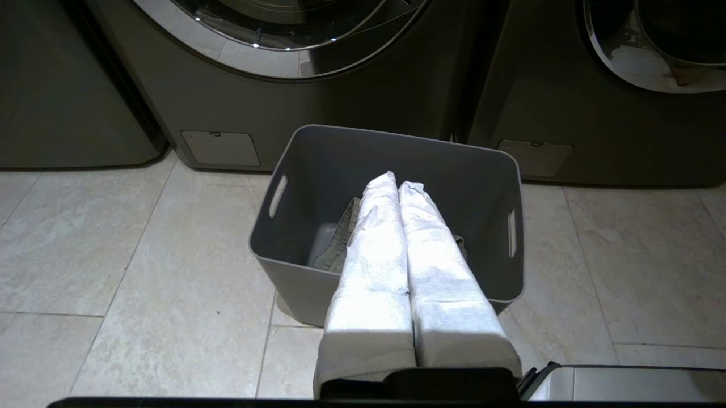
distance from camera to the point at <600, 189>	91.0cm.
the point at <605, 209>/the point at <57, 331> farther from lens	The point at <605, 209>.
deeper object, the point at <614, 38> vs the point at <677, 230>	The point at <677, 230>.
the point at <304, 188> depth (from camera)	69.1cm.
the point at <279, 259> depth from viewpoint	60.1cm.
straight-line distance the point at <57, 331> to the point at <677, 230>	134.2cm.
